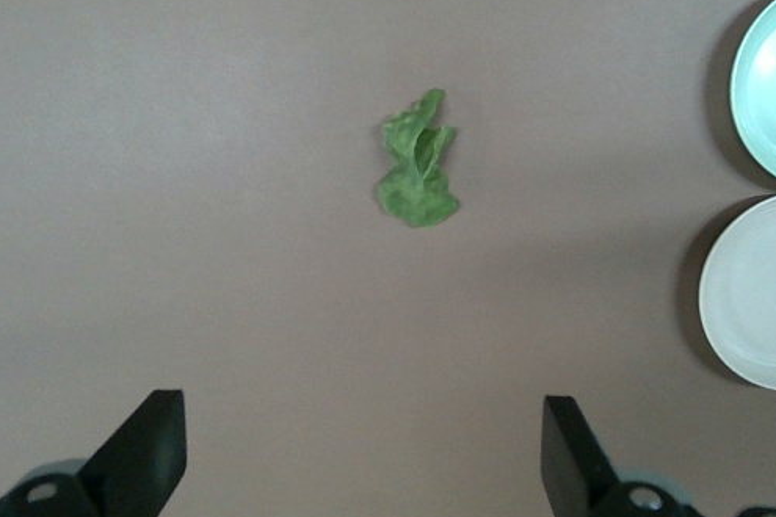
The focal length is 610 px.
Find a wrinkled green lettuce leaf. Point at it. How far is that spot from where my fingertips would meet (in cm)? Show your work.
Where the fingertips would meet: pixel (365, 425), depth ≈ 16.4 cm
Wrinkled green lettuce leaf: pixel (414, 193), depth ≈ 55.0 cm
Ahead = object depth − fingertip depth = 55.0 − 16.4 = 38.6 cm
Right of the fingertips ≈ 2.1 cm
Down from the fingertips ≈ -6.5 cm
Straight-line distance = √(ahead² + right² + down²) = √(38.6² + 2.1² + (-6.5)²) = 39.2 cm
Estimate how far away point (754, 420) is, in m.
0.616
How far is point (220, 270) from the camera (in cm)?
59.1
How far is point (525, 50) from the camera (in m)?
0.573
